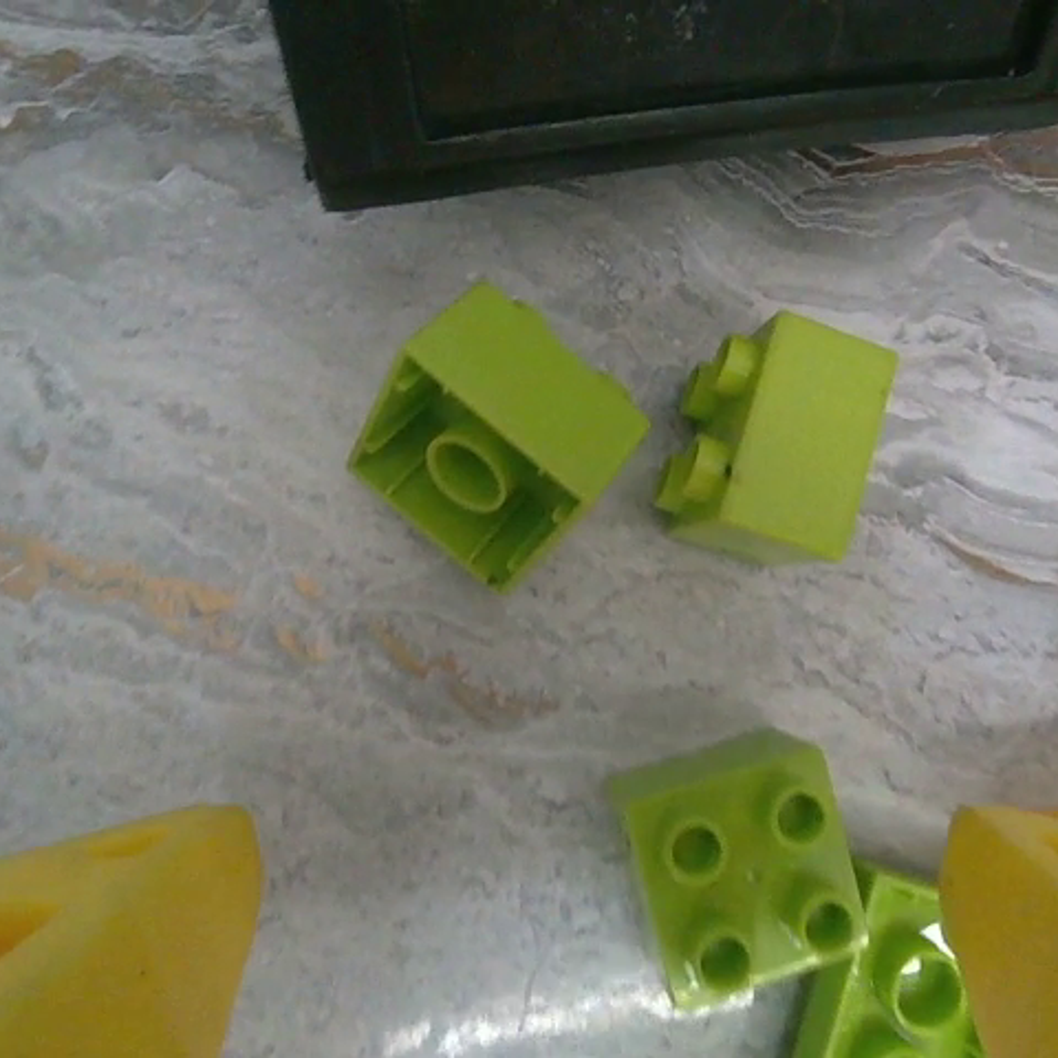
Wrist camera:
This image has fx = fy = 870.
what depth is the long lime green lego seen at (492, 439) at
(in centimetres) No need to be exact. approximately 12 centimetres
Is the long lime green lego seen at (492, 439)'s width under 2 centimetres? no
